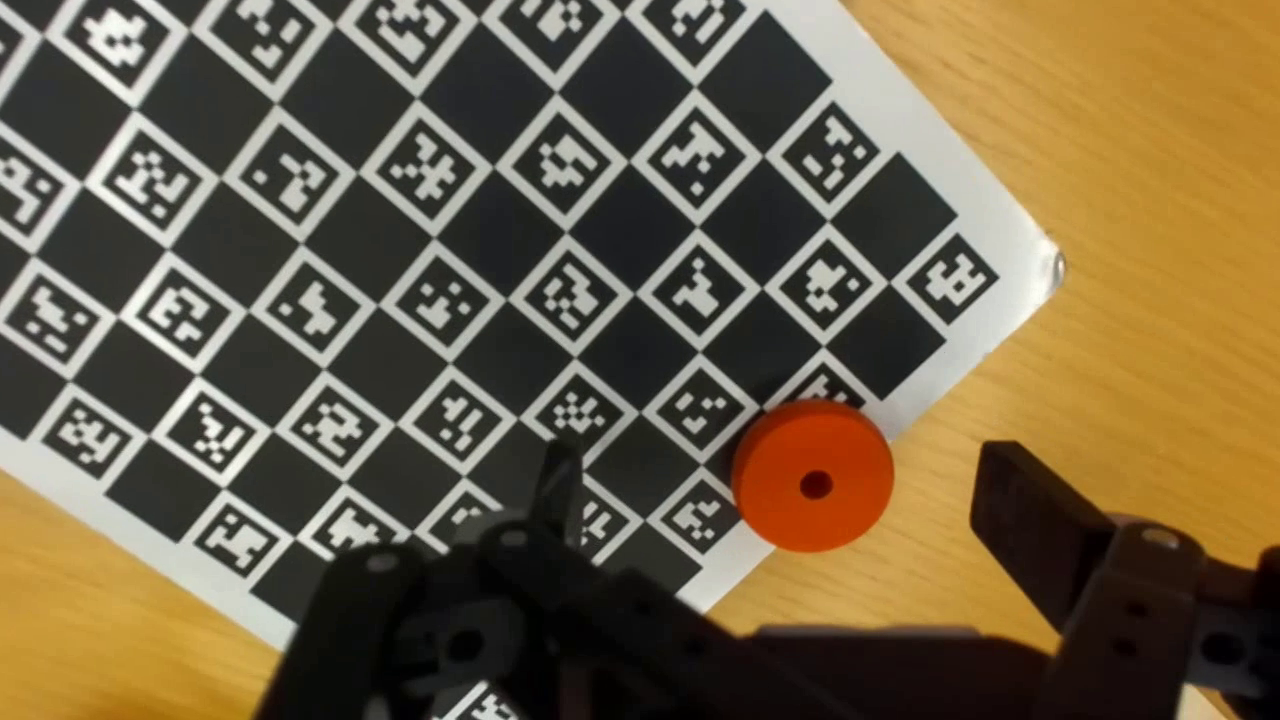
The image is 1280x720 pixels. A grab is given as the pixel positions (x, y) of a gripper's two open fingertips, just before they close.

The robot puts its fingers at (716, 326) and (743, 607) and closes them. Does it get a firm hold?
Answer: No

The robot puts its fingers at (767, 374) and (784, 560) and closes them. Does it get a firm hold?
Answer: Yes

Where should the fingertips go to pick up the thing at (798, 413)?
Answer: [[696, 524], [919, 408]]

